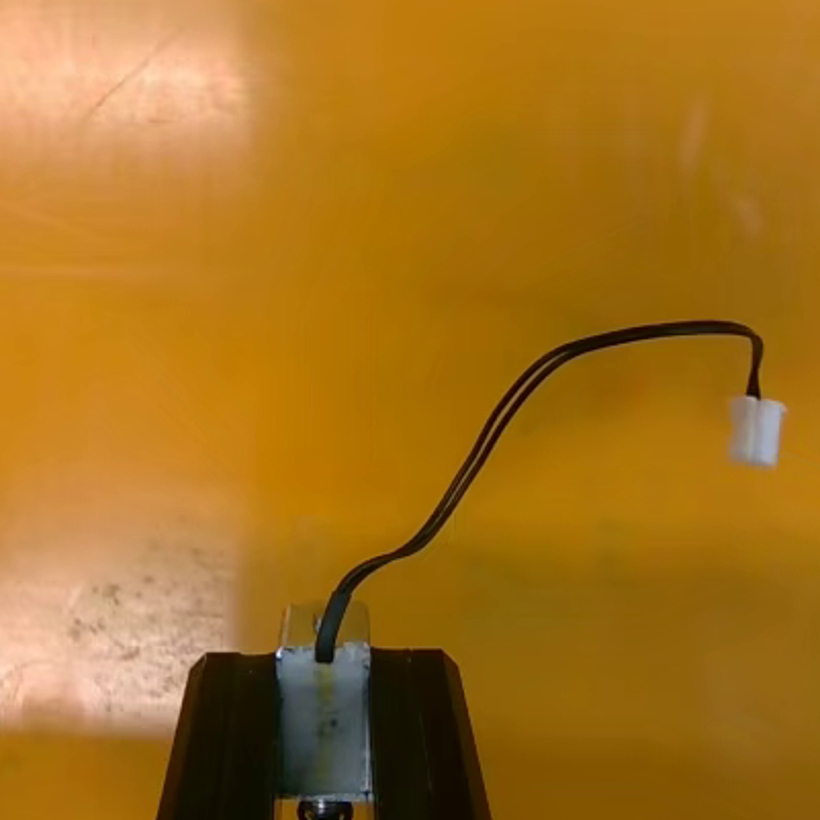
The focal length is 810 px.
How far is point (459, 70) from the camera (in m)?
0.110
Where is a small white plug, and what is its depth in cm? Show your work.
Position in the image: (755, 430)
Edge pixels: (750, 464), (758, 399)
Apparent size = sqrt((758 - 750)^2 + (464 - 399)^2) = 65 px
Real size: about 1.0 cm
Depth = focal length * real size / apparent size = 810 * 1.0 / 65 = 12.5 cm
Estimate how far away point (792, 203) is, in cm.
11.2
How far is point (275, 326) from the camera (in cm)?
11.9
